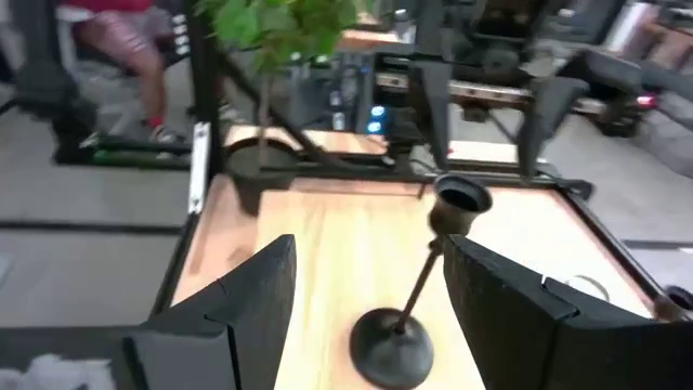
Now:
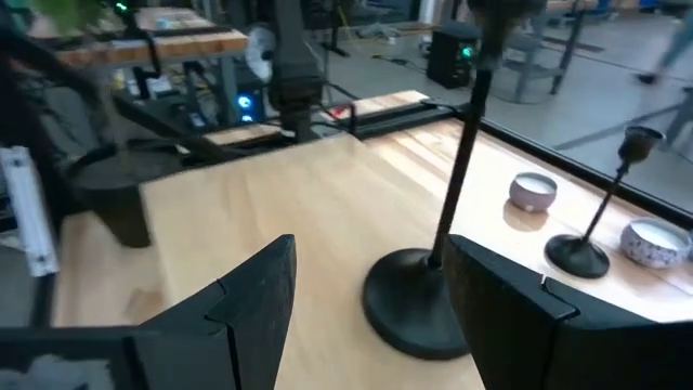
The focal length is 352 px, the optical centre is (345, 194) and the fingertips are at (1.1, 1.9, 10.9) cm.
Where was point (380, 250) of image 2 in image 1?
[384, 297]
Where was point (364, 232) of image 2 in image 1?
[382, 277]
